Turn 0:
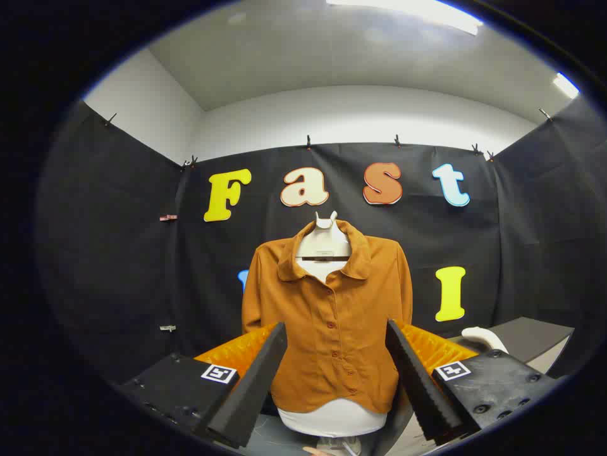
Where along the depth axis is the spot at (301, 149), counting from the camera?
Approximately 41.3 inches

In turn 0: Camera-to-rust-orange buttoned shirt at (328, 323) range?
Approximately 16.9 inches

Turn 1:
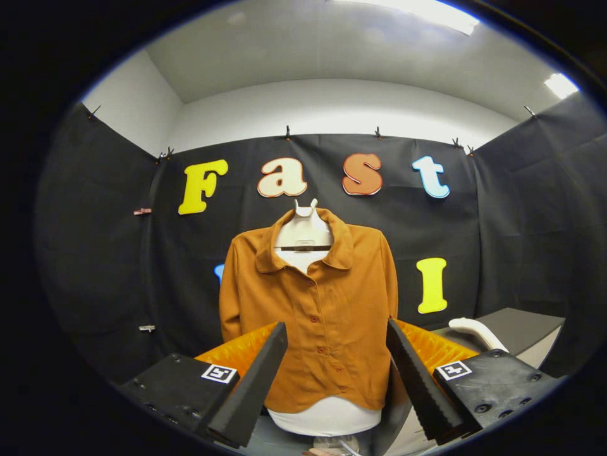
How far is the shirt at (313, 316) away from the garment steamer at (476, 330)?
Approximately 16.6 inches

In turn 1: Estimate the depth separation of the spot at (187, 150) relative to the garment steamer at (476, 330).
Approximately 27.7 inches

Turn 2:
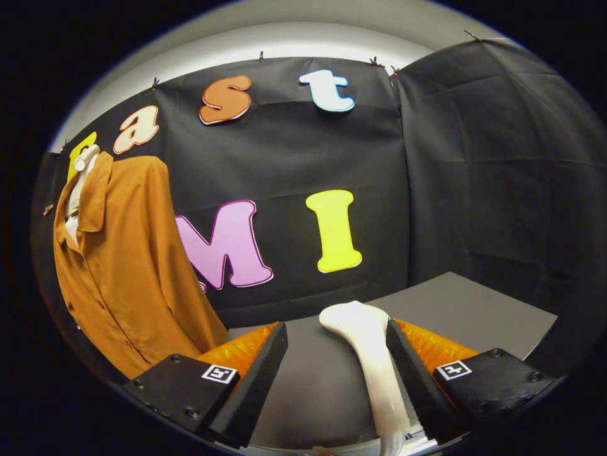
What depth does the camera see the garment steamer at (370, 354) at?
Approximately 6.8 inches

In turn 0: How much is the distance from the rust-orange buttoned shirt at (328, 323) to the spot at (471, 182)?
Approximately 45.5 inches

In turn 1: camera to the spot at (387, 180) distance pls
Approximately 37.2 inches

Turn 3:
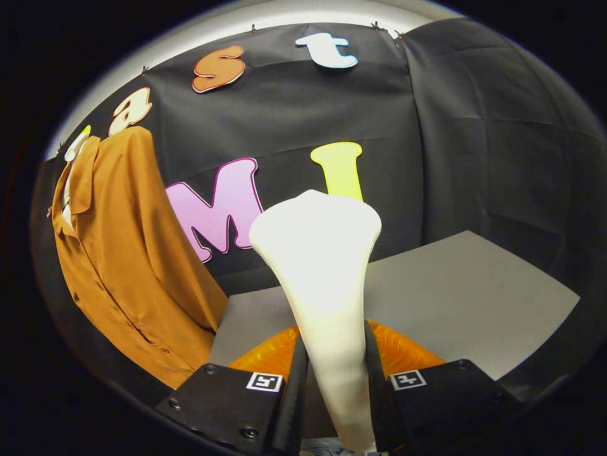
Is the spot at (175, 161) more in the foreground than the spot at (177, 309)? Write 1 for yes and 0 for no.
0

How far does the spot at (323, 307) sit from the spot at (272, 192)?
Approximately 23.3 inches

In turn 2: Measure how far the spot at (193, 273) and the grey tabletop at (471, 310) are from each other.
Approximately 17.4 inches

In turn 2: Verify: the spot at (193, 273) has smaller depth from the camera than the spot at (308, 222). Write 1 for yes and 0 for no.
1

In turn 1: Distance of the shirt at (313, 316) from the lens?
Approximately 16.2 inches

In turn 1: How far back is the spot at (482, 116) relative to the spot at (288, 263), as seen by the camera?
Approximately 28.5 inches

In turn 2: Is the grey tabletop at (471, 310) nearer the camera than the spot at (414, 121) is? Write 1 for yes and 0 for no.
1

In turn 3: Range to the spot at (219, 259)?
Approximately 27.7 inches

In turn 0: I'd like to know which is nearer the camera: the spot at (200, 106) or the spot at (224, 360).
The spot at (224, 360)

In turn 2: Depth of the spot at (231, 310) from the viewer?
Approximately 27.1 inches

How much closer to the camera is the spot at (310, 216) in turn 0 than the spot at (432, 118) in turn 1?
9.4 inches

